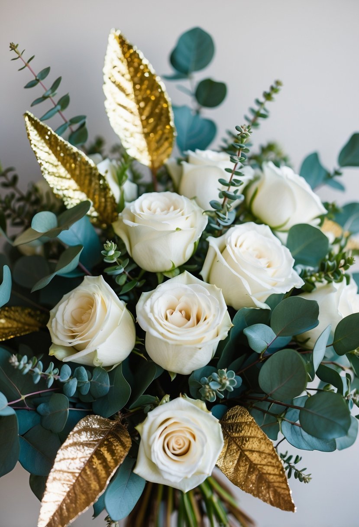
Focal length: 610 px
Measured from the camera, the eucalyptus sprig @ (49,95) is 0.43 m away.
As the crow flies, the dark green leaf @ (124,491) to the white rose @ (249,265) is 0.16 m.
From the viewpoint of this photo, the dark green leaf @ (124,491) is 0.37 m away.
